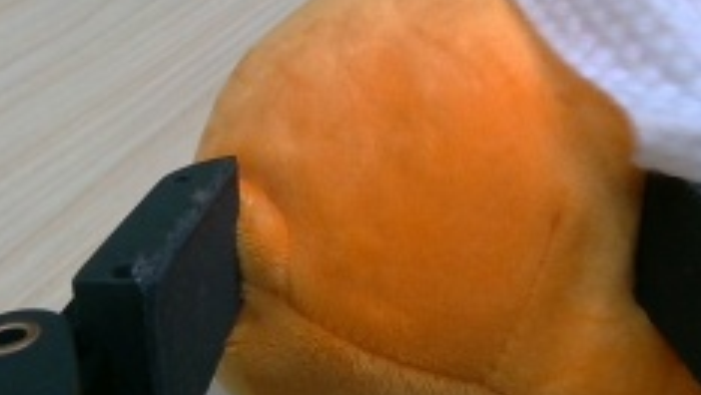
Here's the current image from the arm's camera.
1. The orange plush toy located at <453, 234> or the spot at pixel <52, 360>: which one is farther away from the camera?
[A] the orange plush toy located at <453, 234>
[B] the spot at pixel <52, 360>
[A]
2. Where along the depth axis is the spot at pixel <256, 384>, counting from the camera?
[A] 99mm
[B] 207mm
[A]
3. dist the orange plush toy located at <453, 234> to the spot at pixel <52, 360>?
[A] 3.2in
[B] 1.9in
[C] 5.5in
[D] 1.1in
[B]
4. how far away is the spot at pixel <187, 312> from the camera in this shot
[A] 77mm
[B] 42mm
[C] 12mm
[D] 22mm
[A]
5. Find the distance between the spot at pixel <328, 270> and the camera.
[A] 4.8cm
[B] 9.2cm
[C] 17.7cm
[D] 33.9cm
[B]
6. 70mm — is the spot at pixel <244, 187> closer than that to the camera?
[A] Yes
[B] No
[B]
